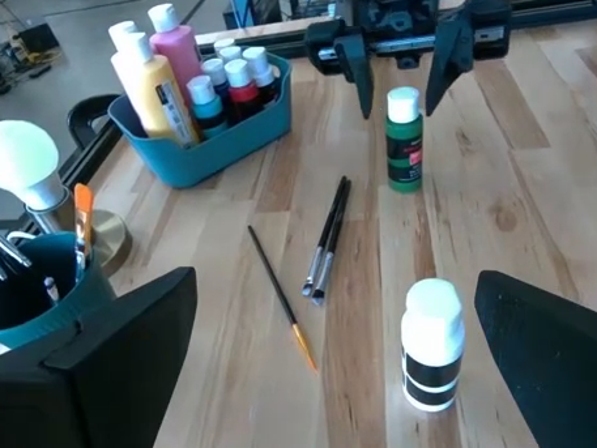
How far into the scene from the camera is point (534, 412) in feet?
0.277

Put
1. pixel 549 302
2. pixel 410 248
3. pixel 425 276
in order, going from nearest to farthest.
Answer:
1. pixel 549 302
2. pixel 425 276
3. pixel 410 248

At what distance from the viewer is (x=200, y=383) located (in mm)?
310

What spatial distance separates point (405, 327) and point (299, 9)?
102.05 inches

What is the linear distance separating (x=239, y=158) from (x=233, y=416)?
30.6cm

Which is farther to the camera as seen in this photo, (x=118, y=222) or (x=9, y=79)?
(x=9, y=79)

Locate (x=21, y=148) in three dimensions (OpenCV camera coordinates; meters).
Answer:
(-0.219, -0.060, 0.333)

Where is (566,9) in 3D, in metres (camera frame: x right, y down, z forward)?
(0.397, -0.318, 0.617)

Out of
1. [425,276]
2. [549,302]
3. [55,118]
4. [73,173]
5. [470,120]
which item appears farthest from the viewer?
[55,118]

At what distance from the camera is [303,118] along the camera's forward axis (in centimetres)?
56.0

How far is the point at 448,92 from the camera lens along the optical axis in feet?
1.777

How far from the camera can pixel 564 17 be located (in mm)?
622

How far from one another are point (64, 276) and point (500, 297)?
308 millimetres

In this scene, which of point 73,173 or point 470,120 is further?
point 73,173

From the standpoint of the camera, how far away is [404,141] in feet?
1.243

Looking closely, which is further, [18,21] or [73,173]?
[18,21]

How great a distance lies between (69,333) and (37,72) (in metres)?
4.255

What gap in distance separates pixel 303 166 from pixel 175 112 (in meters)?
0.149

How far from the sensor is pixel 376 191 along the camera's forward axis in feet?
1.407

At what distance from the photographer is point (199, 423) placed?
0.946 ft

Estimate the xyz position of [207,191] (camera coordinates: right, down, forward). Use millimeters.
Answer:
(-104, -37, 482)

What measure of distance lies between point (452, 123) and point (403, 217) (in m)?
0.167

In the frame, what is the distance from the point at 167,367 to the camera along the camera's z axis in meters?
0.090
